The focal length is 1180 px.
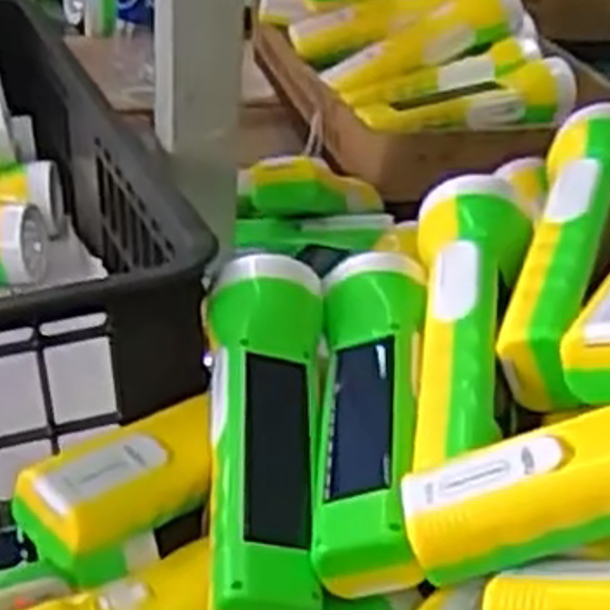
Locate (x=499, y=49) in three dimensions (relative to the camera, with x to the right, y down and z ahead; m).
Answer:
(0.154, -0.200, 0.976)

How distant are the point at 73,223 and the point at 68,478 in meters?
0.432

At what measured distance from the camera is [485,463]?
0.411 meters

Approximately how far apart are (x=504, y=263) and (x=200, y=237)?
137mm

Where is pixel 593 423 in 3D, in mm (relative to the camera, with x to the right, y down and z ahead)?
(100, 42, 414)

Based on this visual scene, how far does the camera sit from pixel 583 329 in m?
0.438

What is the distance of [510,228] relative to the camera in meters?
0.540

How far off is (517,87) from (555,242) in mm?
466

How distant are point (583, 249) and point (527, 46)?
543mm

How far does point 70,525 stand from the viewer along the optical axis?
0.451m

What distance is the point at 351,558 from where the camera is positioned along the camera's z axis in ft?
1.421

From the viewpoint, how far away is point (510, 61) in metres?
0.977

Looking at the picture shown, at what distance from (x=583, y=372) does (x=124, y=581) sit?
20.2cm

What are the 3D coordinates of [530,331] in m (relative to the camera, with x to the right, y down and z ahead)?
(0.088, 0.011, 0.469)

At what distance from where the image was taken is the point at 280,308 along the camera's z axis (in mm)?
529

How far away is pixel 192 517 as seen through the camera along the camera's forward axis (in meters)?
0.504

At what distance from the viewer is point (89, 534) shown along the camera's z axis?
0.455m

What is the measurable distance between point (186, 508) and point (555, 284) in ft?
0.581
